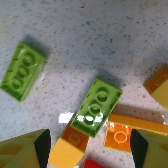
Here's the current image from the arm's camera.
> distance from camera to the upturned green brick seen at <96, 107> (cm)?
About 14.9cm
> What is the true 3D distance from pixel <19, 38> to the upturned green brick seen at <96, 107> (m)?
About 0.118m
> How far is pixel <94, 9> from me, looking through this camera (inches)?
About 5.3in
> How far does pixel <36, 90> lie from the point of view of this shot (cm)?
About 17.0cm
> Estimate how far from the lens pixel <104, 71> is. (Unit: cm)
About 14.7cm
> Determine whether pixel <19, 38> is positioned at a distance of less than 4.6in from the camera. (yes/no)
No
